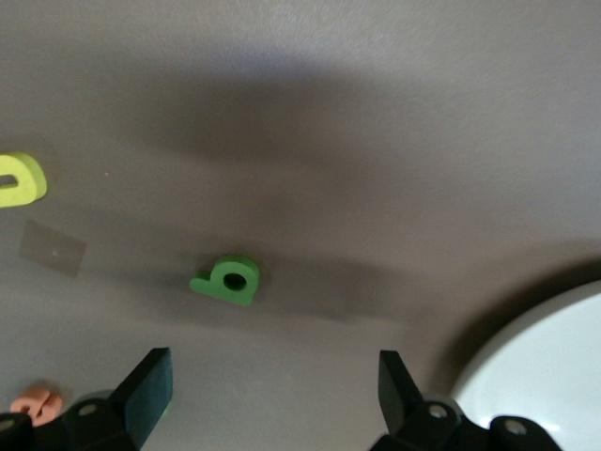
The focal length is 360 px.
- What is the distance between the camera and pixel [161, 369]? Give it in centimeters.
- 13.9 cm
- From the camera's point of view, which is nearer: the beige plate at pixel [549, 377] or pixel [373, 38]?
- Pixel [373, 38]
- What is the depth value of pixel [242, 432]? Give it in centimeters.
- 23.8 cm
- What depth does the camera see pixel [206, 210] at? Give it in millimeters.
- 175 mm
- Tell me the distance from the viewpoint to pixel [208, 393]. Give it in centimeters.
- 22.4 cm
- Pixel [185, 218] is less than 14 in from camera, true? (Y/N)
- Y
